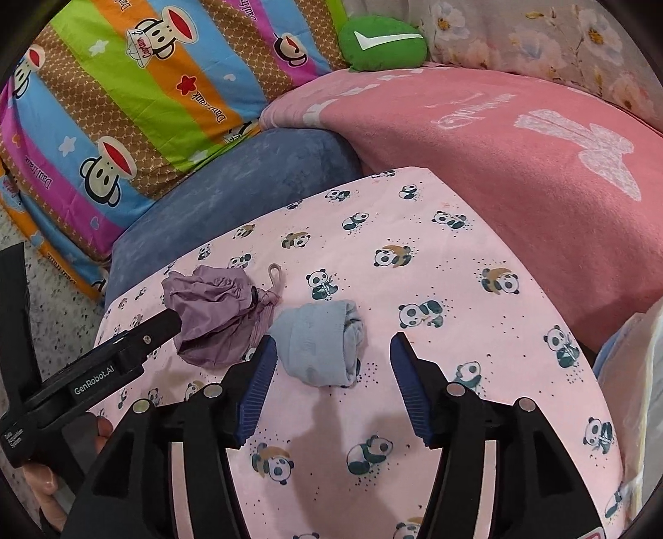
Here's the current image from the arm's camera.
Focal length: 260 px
What distance separates point <327, 374> from the camera?
[A] 15.9 centimeters
[B] 62.7 centimeters
[C] 31.6 centimeters
[D] 8.0 centimeters
Answer: [A]
Going by depth from the camera, is point <308, 392> the nearer one relative to point <191, 81>?
[A] Yes
[B] No
Answer: [A]
Which is at a greater distance from the camera, point <140, 331> or point <303, 426>?
[A] point <303, 426>
[B] point <140, 331>
Answer: [A]
